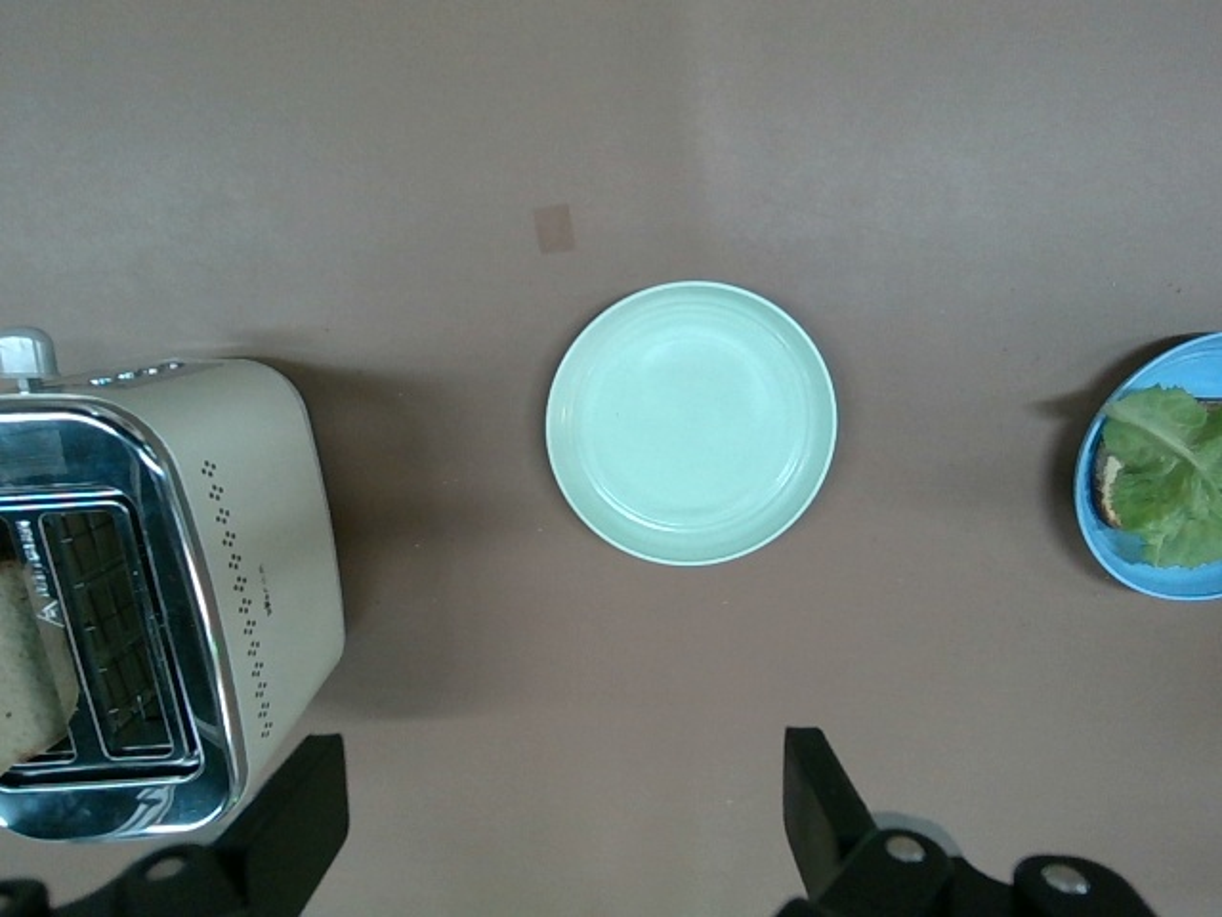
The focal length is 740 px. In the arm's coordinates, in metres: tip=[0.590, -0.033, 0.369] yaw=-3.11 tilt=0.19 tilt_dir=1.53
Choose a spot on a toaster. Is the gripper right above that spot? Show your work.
Toaster: pixel (167, 524)
Spot straight below the gripper: (608, 410)
Error right in the image ≈ -0.212 m
Error up in the image ≈ -0.016 m
Image right, in the arm's axes = (cos(yaw), sin(yaw)) = (cos(-3.11), sin(-3.11)) = (-1.000, -0.032)
Image up, in the arm's axes = (-sin(yaw), cos(yaw)) = (0.032, -1.000)
Move = error right × image right + error up × image up = -0.212 × (-1.000, -0.032) + (-0.016) × (0.032, -1.000) = (0.211, 0.023) m
Target = tip + move = (0.590, -0.033) + (0.211, 0.023) = (0.801, -0.010) m
Length of the move = √(0.211² + 0.023²) = 0.212 m
Lined up (within 0.02 m)? 0.212 ≥ 0.02, so no
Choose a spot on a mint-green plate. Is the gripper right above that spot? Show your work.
Mint-green plate: pixel (694, 400)
Spot straight below the gripper: (608, 410)
Error right in the image ≈ 0.060 m
Error up in the image ≈ 0.006 m
Image right, in the arm's axes = (cos(yaw), sin(yaw)) = (cos(-3.11), sin(-3.11)) = (-1.000, -0.032)
Image up, in the arm's axes = (-sin(yaw), cos(yaw)) = (0.032, -1.000)
Move = error right × image right + error up × image up = 0.060 × (-1.000, -0.032) + 0.006 × (0.032, -1.000) = (-0.060, -0.008) m
Target = tip + move = (0.590, -0.033) + (-0.060, -0.008) = (0.530, -0.041) m
Length of the move = √((-0.060)² + (-0.008)²) = 0.061 m
Lined up (within 0.02 m)? 0.061 ≥ 0.02, so no
